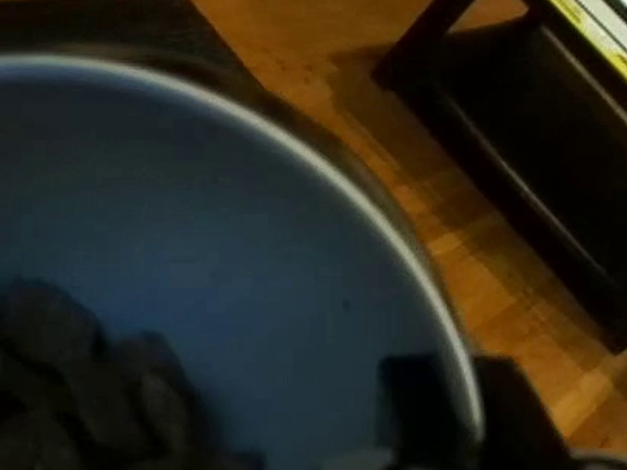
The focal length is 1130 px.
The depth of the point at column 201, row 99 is 6 in.
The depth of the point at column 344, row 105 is 93 in.
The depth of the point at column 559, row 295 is 95 in.
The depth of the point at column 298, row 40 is 96 in.
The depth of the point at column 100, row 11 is 19 in.
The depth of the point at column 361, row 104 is 95 in.
